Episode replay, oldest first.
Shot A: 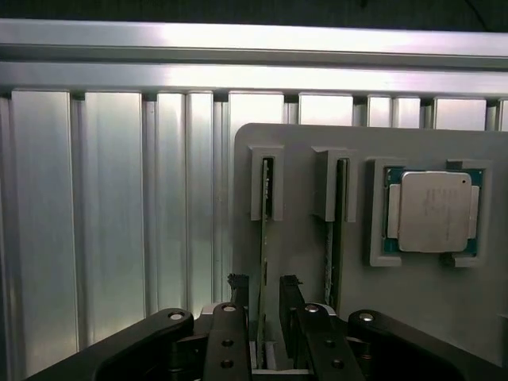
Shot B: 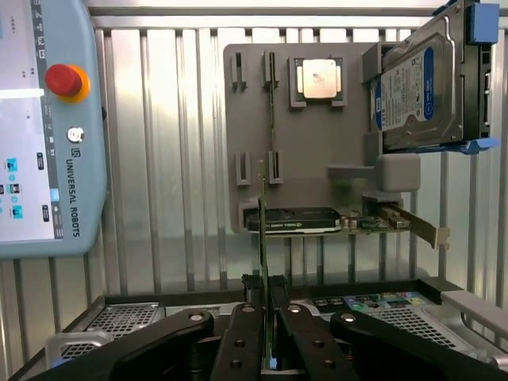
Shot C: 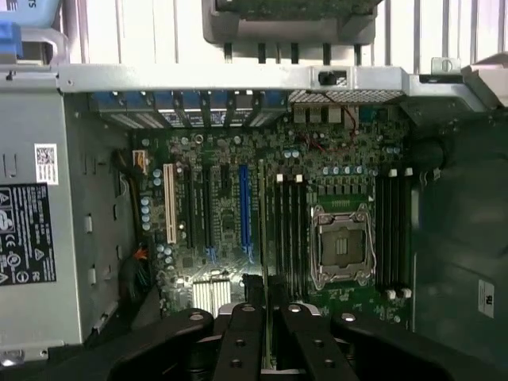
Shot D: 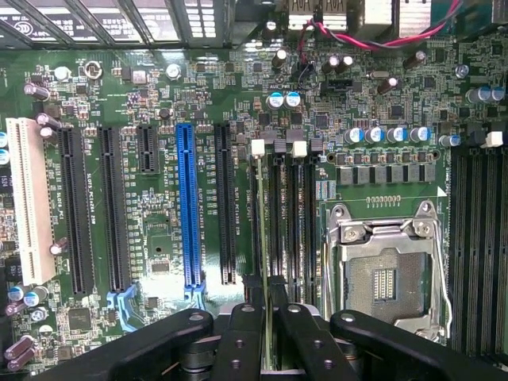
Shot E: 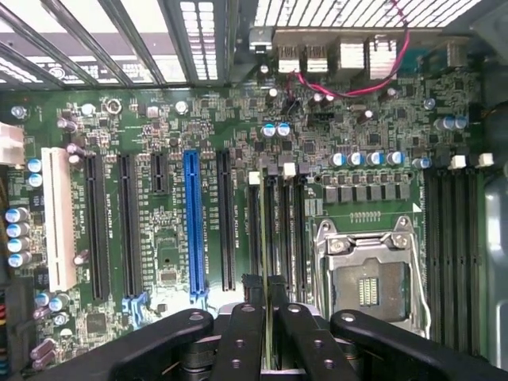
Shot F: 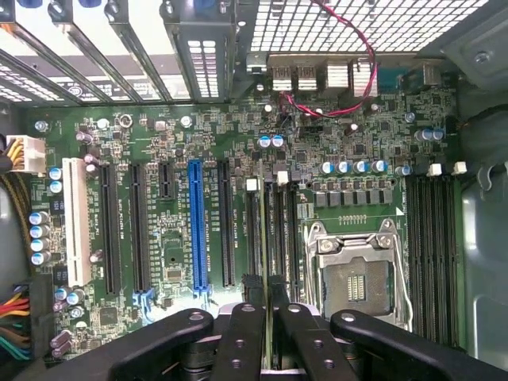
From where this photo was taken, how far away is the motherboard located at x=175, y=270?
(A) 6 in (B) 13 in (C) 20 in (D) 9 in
(D)
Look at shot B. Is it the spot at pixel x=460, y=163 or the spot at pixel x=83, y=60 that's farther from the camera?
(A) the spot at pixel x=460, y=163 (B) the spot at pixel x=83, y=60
(A)
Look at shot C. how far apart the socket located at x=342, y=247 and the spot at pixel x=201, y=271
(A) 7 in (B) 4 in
(A)
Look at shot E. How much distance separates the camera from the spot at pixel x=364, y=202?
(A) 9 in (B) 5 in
(A)
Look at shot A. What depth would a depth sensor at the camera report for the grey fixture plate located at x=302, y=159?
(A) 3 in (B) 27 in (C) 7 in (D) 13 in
(C)
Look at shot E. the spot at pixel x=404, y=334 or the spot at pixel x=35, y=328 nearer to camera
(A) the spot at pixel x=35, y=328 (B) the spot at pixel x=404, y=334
(B)
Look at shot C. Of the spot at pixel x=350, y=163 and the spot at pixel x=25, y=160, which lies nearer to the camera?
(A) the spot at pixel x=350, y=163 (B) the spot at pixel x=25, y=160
(B)
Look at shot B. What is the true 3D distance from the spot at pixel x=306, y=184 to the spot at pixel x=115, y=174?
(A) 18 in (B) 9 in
(B)
